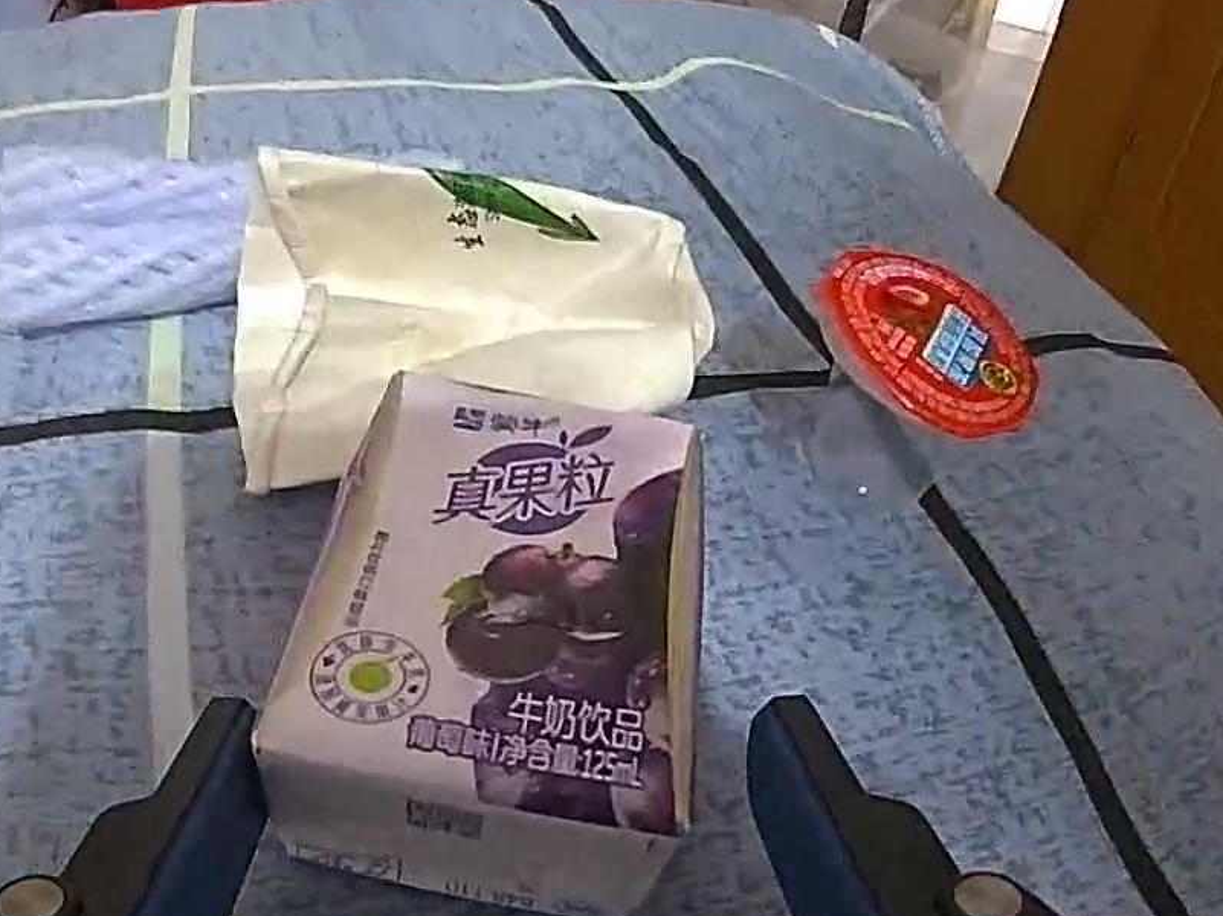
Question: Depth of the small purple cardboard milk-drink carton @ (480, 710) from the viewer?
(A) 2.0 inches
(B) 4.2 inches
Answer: (B)

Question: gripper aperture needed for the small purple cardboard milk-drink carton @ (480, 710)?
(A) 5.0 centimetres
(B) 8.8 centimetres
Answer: (A)

